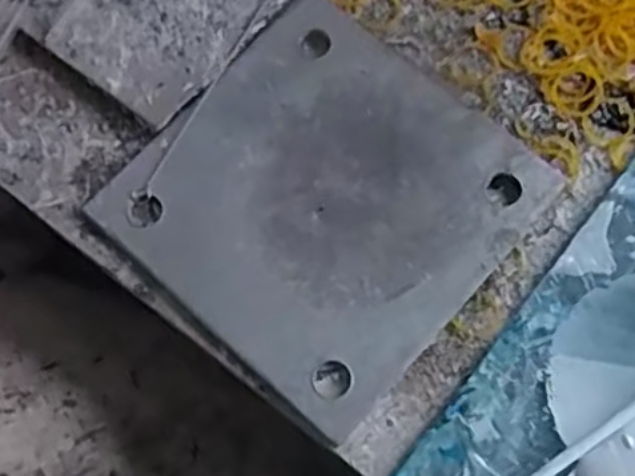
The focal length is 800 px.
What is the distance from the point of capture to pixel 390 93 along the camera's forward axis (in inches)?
18.24

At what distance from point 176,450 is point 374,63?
0.897 feet

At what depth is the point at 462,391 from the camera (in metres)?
0.41

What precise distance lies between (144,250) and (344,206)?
113 mm

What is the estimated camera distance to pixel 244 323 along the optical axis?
42.4 centimetres

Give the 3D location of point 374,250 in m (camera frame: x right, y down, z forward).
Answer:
(0.031, 0.007, 0.433)

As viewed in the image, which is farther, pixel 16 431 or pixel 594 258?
pixel 16 431

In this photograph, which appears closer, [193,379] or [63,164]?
[63,164]

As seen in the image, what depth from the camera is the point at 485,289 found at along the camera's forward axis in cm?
43.0

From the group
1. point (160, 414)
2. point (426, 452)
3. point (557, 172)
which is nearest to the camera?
point (426, 452)

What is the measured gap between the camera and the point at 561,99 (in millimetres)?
465

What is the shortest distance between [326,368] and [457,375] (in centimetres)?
6.8

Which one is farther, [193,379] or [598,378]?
[193,379]

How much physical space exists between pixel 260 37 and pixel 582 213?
0.21m

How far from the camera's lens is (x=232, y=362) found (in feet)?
1.38

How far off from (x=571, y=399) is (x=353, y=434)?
0.366 feet

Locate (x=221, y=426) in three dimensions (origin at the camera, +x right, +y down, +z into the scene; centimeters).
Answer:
(-6.3, 12.4, 52.3)

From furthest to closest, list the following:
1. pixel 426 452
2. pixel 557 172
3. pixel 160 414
pixel 160 414 > pixel 557 172 > pixel 426 452

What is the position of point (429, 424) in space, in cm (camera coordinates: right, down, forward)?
(5.7, 9.5, 40.6)

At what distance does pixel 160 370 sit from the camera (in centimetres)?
51.1

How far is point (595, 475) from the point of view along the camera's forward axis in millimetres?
389

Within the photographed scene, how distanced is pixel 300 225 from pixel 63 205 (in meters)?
0.14

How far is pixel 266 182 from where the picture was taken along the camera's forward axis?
0.45m
